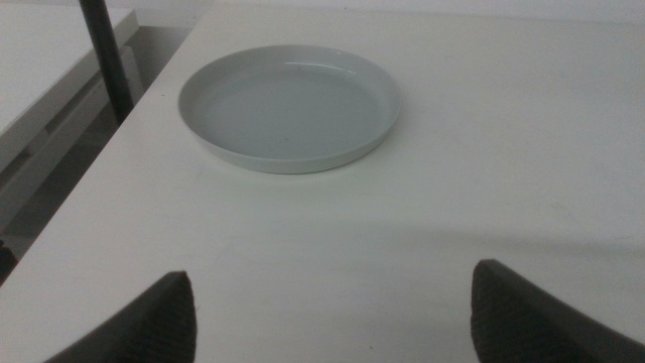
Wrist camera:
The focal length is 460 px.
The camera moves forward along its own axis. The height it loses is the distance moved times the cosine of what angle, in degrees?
50°
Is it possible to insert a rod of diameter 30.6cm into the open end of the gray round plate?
no
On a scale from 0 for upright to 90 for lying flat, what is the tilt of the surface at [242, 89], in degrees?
88°
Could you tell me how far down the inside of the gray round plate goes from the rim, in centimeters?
1.7cm
